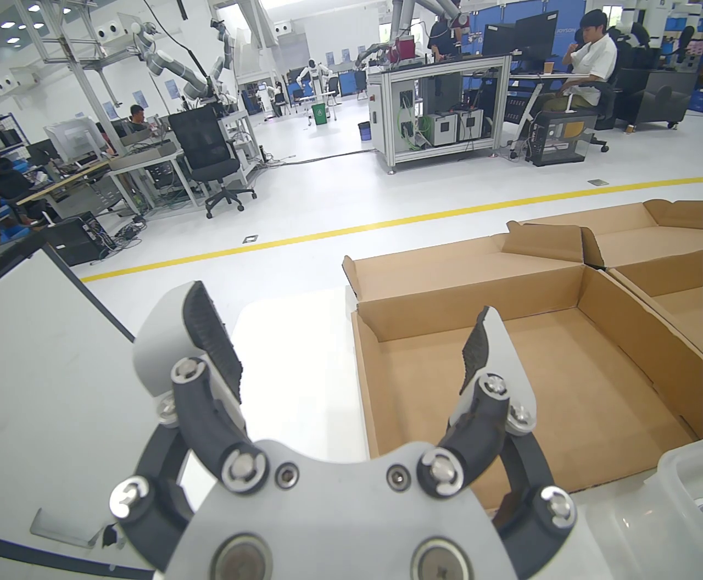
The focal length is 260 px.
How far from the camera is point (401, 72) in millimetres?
2301

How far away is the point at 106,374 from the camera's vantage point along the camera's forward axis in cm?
47.4

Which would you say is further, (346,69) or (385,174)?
(346,69)

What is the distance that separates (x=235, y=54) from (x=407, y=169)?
328.1cm

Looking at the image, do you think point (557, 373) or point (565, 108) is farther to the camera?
point (565, 108)

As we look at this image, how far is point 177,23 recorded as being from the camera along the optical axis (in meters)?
2.970

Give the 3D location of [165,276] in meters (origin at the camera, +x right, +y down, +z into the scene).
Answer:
(-1.426, -0.136, 2.069)

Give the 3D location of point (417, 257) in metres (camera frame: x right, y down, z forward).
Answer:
(0.159, -0.077, 0.564)

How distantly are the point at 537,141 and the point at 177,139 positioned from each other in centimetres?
380.7

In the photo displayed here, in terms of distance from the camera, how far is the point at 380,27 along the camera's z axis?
426.0 centimetres

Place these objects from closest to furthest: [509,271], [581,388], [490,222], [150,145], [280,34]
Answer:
[581,388] → [509,271] → [490,222] → [150,145] → [280,34]

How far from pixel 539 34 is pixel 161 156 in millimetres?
3904

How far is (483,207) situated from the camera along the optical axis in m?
2.016

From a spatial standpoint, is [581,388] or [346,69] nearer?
[581,388]

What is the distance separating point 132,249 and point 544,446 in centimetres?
345.3

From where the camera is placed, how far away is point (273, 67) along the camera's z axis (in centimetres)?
497.7

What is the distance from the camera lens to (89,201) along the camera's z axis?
299.7cm

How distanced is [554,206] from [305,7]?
5.594m

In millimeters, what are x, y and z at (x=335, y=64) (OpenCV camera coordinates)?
(-140, -4477, 4939)

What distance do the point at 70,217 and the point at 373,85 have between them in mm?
3378

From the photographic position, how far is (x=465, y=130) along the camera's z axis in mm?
2684

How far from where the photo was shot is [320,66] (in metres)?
5.086

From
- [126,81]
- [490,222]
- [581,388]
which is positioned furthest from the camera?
[126,81]
